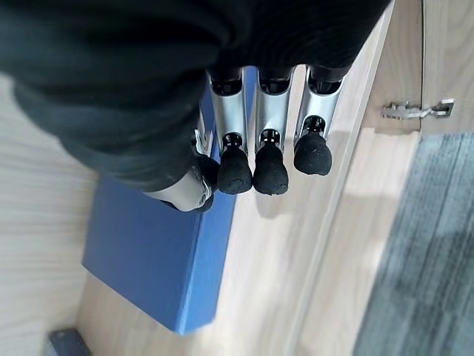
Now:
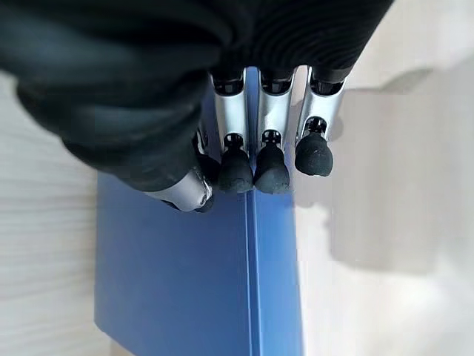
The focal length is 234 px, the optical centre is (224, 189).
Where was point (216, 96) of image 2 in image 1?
on the gripper
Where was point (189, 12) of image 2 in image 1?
on the gripper
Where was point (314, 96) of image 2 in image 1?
on the gripper
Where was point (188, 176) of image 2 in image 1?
on the gripper
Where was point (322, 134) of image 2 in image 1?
on the gripper
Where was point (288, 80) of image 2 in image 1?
on the gripper
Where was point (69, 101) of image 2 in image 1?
on the gripper
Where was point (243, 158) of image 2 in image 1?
on the gripper
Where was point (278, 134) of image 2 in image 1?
on the gripper
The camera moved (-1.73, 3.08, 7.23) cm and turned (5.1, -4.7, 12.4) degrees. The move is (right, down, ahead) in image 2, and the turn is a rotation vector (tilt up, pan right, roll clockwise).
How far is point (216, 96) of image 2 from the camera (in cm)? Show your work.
Same point in image 1: it moves with the camera, so can't triangulate
Depth by eye ≈ 10.4 cm
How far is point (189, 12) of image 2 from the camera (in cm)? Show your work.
Same point in image 1: it moves with the camera, so can't triangulate
Depth by eye ≈ 4.5 cm
